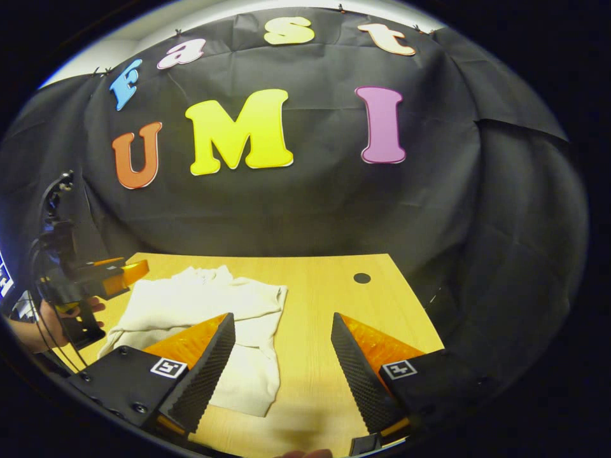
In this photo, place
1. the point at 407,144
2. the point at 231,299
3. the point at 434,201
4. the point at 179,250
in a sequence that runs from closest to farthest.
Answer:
1. the point at 231,299
2. the point at 407,144
3. the point at 434,201
4. the point at 179,250

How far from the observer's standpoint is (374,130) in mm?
549

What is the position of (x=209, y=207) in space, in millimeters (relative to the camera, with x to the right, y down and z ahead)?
(-340, -91, 665)

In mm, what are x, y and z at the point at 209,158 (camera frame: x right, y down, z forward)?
(-313, -272, 587)

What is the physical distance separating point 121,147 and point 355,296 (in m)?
1.10

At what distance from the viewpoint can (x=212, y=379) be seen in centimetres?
7.3

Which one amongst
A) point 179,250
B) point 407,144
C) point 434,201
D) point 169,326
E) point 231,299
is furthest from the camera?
point 179,250

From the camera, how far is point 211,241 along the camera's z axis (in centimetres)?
72.6

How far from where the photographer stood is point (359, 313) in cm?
45.6

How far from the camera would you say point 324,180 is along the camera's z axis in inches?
24.65

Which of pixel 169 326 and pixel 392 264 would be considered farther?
pixel 392 264

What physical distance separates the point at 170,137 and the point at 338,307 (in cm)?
83.1

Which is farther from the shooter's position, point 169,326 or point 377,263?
point 377,263

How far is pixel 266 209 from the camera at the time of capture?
2.201 ft

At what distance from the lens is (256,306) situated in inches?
17.90

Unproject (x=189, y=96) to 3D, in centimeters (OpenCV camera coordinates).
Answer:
(-38.6, -54.0, 48.2)

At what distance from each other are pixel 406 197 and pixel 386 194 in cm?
7.8

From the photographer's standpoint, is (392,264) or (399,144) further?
(392,264)

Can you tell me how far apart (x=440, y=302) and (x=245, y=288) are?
2.821 feet

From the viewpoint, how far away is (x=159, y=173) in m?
0.60

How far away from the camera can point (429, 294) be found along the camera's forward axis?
2.700ft

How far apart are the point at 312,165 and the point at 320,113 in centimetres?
19.3

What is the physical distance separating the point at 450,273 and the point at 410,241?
29.5 centimetres
